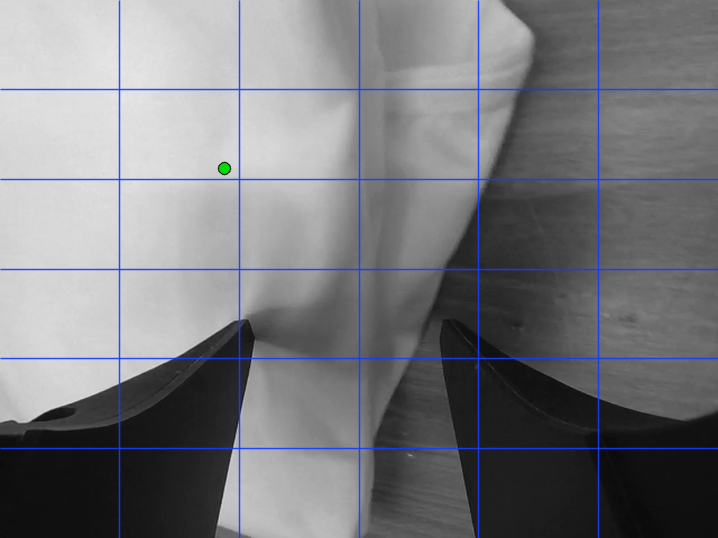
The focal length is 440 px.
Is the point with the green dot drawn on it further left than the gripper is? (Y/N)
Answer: Y.
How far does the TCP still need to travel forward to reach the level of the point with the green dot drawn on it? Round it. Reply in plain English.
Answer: Looks like 3 cm.
